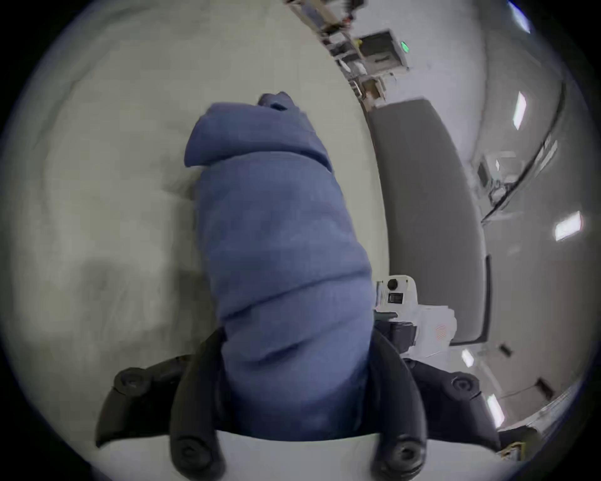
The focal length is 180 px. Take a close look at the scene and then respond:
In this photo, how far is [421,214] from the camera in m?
0.739

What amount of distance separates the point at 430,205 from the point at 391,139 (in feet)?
1.633

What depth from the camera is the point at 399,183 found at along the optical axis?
2.737 feet

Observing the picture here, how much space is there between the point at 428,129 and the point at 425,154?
200 millimetres

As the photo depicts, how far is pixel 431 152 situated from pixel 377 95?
5.594 meters

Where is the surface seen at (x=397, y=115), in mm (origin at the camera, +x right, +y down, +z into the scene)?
(653, -847, 885)

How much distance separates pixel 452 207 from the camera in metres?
0.645

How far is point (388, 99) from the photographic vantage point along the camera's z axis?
4.528m

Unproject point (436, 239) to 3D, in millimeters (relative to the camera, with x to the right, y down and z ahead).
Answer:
(638, -11, 675)

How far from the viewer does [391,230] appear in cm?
82.3

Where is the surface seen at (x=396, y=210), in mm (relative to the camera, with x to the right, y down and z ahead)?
(494, -161, 824)

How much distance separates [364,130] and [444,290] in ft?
2.827

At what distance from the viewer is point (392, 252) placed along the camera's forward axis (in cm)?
80.1

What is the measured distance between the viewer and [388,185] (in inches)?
34.30

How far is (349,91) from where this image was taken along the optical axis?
2.263ft

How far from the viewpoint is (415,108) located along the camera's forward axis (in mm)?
804

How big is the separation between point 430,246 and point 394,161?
0.518 meters

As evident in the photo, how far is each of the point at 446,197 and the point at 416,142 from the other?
1.258ft
